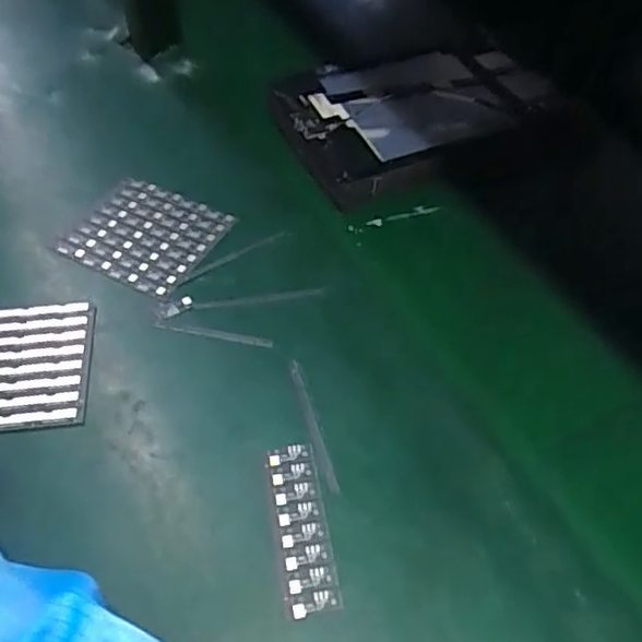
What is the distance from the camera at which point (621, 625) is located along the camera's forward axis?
342 millimetres

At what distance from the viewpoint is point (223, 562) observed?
1.146 ft

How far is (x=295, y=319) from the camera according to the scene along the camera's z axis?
45.9 cm

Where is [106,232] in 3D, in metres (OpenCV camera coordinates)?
(-0.163, -0.068, 0.503)

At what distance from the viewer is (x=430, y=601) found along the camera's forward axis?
0.346 meters

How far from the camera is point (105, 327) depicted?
0.452 m

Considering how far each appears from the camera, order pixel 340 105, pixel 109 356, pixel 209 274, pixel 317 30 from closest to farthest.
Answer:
pixel 109 356
pixel 209 274
pixel 340 105
pixel 317 30

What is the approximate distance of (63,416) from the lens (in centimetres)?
40.5

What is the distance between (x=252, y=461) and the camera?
39.0 cm

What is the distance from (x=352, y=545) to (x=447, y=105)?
0.380 metres

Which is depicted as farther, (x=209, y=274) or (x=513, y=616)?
(x=209, y=274)

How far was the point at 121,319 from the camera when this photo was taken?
45.6cm

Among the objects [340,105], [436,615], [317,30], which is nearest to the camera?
[436,615]

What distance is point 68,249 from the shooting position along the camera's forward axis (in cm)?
49.4

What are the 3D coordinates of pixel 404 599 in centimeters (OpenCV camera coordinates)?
(4.4, 14.6, 34.6)

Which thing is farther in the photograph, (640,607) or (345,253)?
(345,253)

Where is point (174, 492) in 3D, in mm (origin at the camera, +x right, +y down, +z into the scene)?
(-84, 98, 379)

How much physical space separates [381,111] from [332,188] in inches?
3.68

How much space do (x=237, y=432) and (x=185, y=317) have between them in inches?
3.79

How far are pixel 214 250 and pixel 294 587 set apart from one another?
246mm

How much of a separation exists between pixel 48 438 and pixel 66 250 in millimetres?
163

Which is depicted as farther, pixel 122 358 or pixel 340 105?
pixel 340 105

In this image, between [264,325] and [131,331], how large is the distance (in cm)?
9.0
